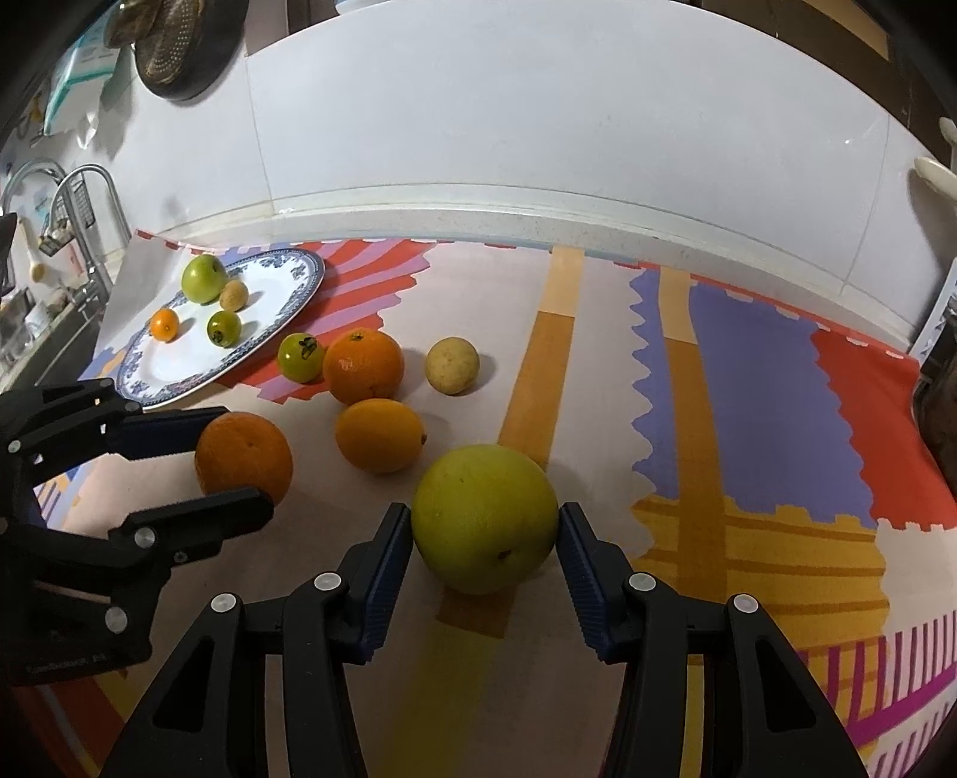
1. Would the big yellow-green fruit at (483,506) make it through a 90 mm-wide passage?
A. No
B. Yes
B
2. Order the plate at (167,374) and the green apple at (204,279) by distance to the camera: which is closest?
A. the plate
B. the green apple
A
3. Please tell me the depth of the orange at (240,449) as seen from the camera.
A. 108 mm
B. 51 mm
A
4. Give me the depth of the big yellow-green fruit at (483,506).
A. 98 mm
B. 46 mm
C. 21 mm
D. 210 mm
A
